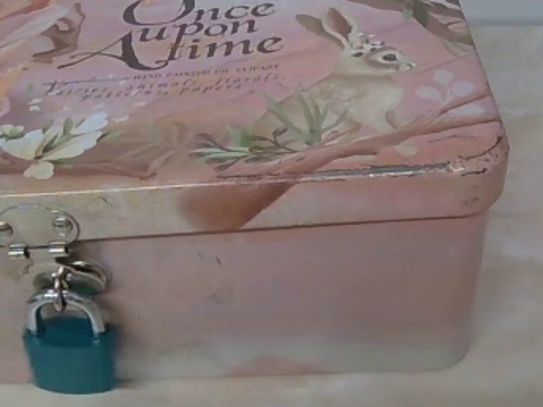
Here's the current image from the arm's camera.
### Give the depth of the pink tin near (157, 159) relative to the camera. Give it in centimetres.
16.7

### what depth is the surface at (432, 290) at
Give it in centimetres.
17.7

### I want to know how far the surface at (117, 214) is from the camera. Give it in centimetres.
16.3

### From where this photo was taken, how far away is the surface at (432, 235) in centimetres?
16.2

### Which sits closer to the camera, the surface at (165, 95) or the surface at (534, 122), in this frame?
surface at (165, 95)

